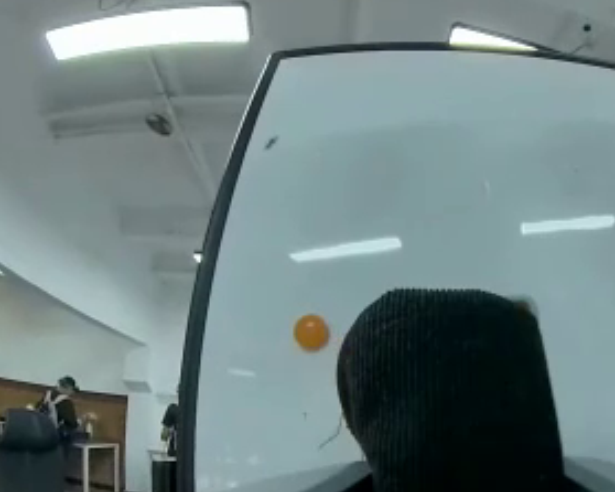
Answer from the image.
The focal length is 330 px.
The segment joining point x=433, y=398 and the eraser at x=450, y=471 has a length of 21 mm.
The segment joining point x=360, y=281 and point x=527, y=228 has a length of 175 mm.
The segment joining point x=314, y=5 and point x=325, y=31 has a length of 206 mm.
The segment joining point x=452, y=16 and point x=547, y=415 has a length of 2593 mm.
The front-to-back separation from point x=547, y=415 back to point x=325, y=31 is 2217 mm.
